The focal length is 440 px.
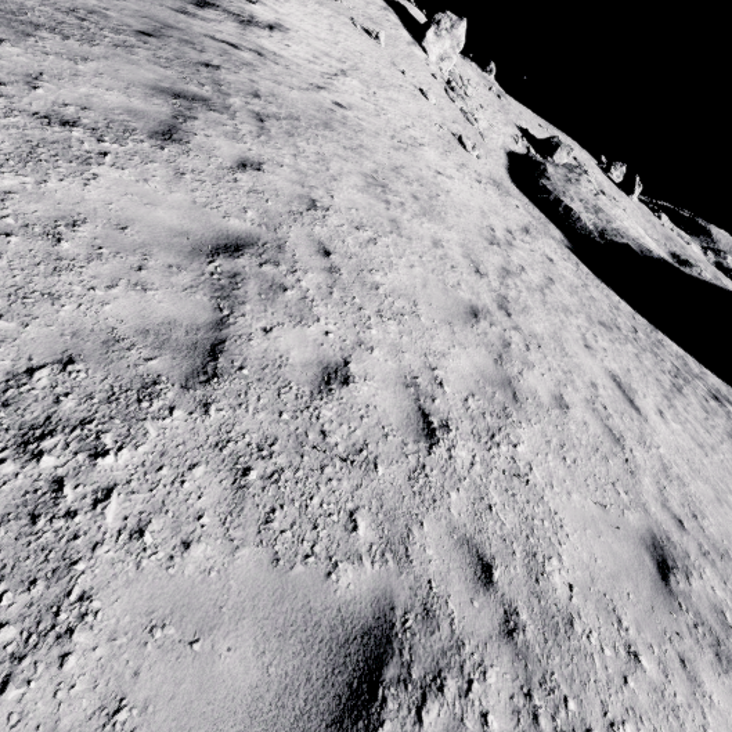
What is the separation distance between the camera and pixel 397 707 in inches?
96.9

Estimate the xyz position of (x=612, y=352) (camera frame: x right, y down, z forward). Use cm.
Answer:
(620, -35, 1139)

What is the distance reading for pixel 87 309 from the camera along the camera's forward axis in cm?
329

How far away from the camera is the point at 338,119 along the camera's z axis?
11.9 metres

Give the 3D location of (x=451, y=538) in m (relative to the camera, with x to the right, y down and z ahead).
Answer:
(0.67, 1.36, 3.53)

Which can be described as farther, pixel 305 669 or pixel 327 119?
pixel 327 119

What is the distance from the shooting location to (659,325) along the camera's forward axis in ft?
82.6

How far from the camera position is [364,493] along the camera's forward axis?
342 centimetres

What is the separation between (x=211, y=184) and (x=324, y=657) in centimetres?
528

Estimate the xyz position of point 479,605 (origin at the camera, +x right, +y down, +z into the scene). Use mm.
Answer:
(805, 1707, 3209)

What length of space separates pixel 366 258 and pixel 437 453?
132 inches

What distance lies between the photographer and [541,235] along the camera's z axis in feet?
68.9

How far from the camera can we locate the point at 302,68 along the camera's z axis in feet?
47.5

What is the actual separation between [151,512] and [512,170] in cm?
3257

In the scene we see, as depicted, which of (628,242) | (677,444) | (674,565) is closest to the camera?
(674,565)

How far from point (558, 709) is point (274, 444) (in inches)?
100

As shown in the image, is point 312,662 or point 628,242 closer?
point 312,662

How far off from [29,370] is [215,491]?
1.41m

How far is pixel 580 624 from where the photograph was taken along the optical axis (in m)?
3.60

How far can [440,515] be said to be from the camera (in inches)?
144

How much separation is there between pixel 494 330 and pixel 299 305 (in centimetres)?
391

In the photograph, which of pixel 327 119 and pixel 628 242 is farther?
pixel 628 242

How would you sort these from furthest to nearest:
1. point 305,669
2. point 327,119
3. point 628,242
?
point 628,242
point 327,119
point 305,669
